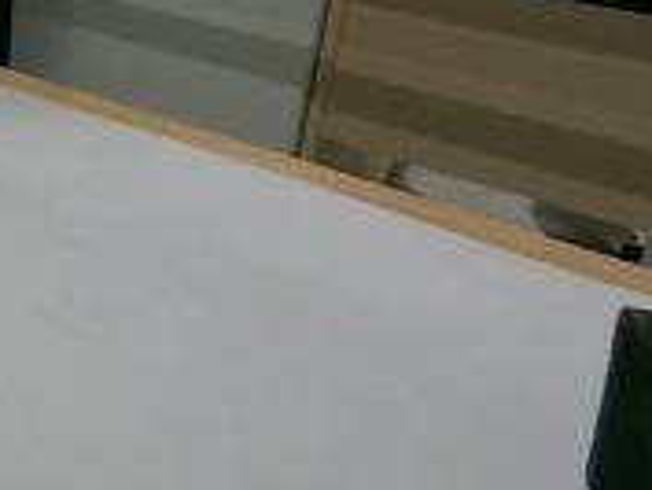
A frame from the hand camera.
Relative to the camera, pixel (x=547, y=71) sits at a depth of 143.6 centimetres.
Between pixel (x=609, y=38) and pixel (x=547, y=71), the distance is 10.0 centimetres.
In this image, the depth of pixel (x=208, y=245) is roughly 37.3 centimetres.
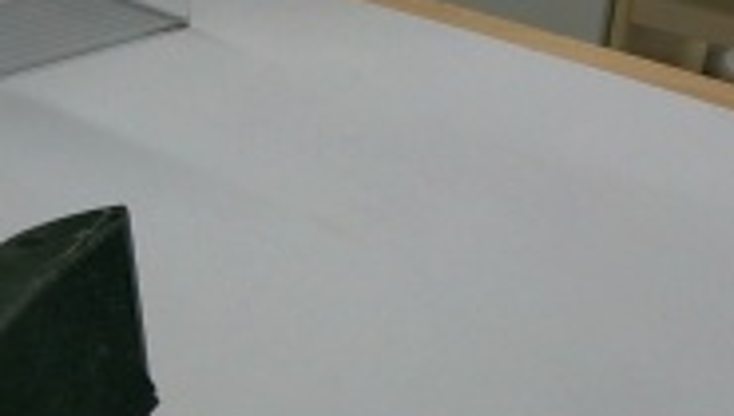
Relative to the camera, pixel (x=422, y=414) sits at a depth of 22.9 centimetres.
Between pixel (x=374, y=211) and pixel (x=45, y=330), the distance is 24.3 centimetres.
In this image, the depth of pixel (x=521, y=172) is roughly 35.0 centimetres.
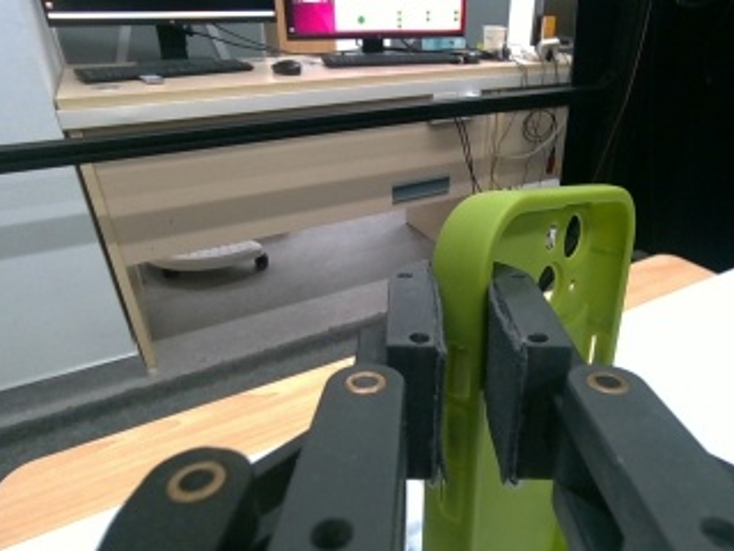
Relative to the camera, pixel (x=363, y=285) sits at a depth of 183.1 centimetres.
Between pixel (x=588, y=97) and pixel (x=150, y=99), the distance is 110.3 centimetres.
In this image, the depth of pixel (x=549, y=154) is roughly 175.1 centimetres.
